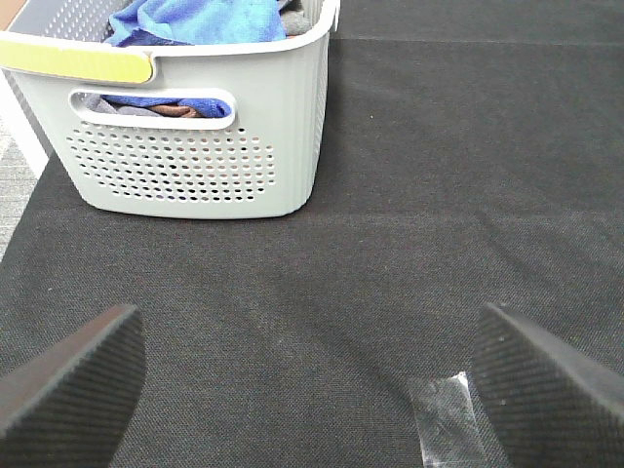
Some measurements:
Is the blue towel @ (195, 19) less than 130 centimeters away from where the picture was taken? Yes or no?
Yes

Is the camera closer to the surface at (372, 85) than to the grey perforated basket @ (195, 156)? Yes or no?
No

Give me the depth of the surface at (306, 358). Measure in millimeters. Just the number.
379

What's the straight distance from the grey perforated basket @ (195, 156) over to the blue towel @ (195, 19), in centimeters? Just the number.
25.1

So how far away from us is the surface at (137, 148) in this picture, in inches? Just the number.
15.5

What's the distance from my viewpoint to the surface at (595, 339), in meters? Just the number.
0.392

